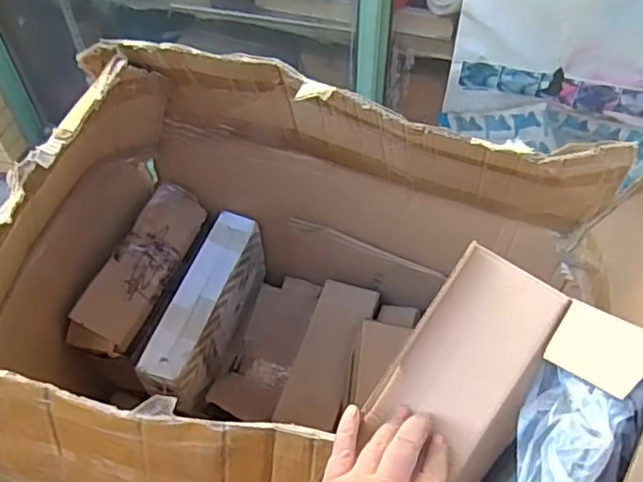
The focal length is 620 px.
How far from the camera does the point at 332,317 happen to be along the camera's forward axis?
1.154 metres

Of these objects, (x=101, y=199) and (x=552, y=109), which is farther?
(x=552, y=109)

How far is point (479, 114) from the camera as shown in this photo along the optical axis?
1.293 meters

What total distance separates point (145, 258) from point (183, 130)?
0.750 ft

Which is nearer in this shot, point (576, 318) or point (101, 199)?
point (576, 318)

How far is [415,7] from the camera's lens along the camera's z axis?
1.174m

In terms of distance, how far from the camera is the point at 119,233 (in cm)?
108.1

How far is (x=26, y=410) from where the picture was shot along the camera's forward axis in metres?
0.567

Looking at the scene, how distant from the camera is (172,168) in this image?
114.7 cm

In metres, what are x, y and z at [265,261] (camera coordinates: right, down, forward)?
(-0.114, 0.041, 1.271)

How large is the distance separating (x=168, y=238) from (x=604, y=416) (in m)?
0.849

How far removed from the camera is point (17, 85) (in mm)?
1564

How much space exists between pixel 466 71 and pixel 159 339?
0.768 metres

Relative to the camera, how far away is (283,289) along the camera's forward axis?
123.4 centimetres

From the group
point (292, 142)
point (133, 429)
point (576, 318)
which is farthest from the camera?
point (292, 142)

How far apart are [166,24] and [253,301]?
641 millimetres

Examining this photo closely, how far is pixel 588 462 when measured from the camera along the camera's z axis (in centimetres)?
37.8

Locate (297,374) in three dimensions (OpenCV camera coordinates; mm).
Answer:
(-42, 238, 1112)

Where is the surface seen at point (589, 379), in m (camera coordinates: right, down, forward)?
(0.170, 0.088, 0.395)

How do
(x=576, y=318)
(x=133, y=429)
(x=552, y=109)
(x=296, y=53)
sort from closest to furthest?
(x=576, y=318), (x=133, y=429), (x=552, y=109), (x=296, y=53)

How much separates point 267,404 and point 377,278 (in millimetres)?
311

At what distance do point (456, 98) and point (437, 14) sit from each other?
6.98 inches

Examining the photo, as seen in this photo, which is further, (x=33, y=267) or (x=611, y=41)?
(x=611, y=41)
